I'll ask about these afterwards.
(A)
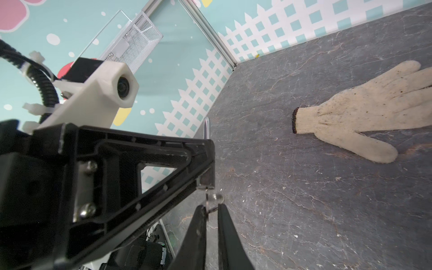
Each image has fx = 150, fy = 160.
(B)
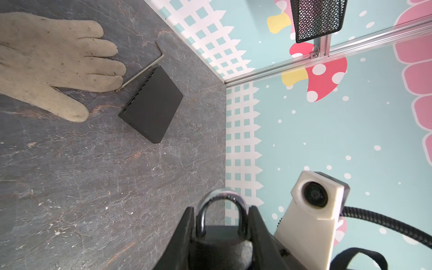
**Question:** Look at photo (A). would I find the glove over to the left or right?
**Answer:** Right.

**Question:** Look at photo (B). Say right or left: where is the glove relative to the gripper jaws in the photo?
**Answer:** Left.

